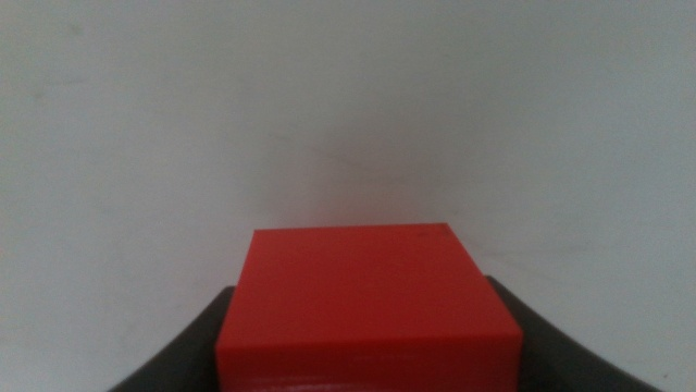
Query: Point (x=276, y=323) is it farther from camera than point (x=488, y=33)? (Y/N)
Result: N
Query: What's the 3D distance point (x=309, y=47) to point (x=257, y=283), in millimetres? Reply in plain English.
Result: Going straight from point (x=309, y=47) to point (x=257, y=283) covers 77mm.
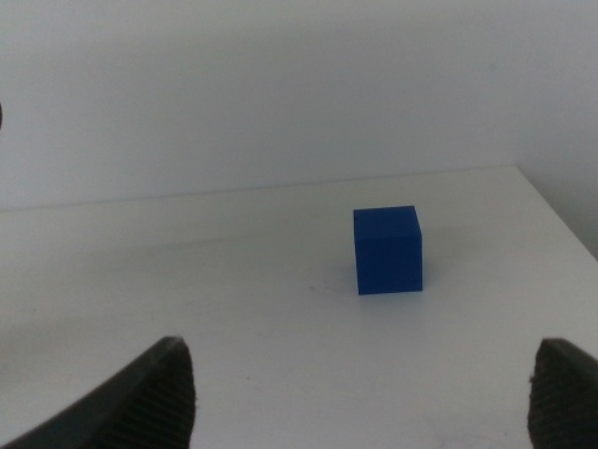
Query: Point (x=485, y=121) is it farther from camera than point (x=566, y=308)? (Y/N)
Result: Y
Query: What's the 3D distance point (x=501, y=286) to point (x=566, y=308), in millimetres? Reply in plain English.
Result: Going straight from point (x=501, y=286) to point (x=566, y=308) covers 51mm.
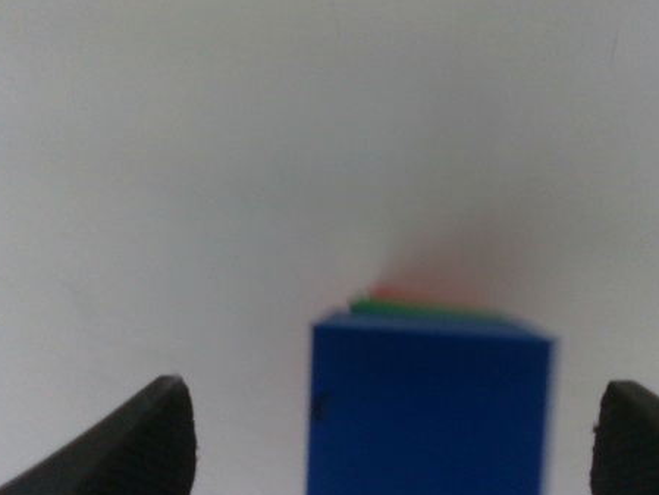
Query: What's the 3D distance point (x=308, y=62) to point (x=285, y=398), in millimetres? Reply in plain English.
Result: Going straight from point (x=308, y=62) to point (x=285, y=398) covers 142mm.
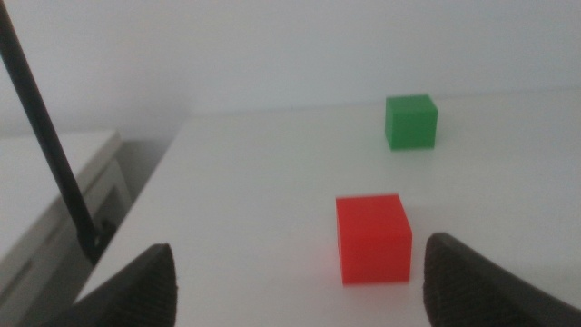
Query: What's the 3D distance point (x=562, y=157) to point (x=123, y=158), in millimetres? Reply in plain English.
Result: Going straight from point (x=562, y=157) to point (x=123, y=158) covers 622mm.
